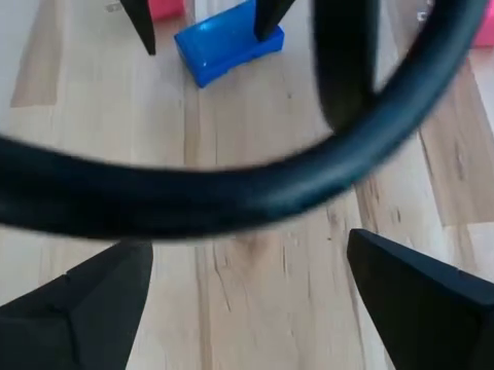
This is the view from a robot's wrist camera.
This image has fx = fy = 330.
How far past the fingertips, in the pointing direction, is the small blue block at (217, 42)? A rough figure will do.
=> 0.13 m
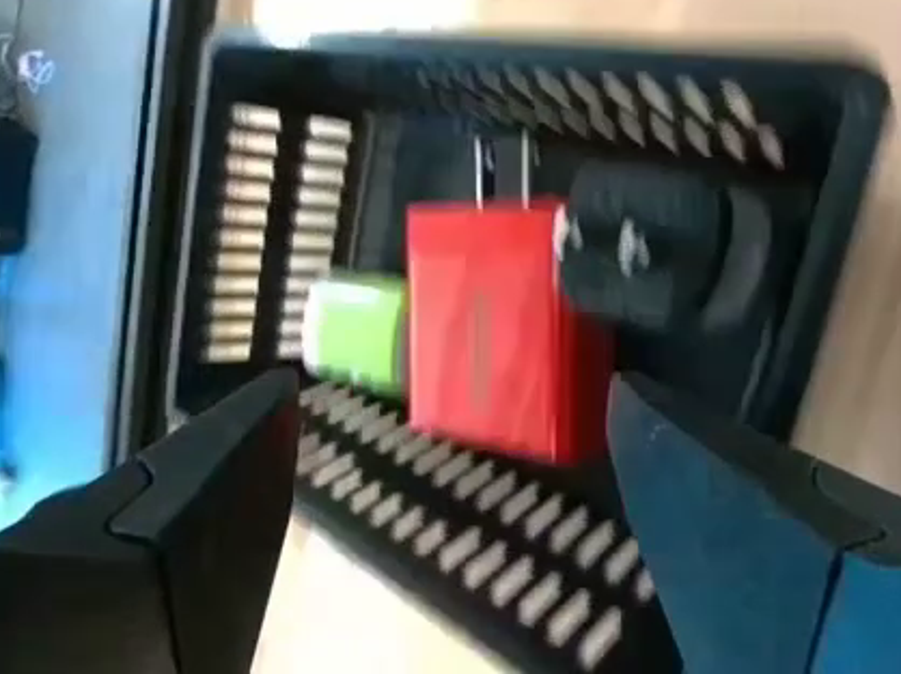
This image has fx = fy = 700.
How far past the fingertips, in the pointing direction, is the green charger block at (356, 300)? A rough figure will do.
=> 0.08 m
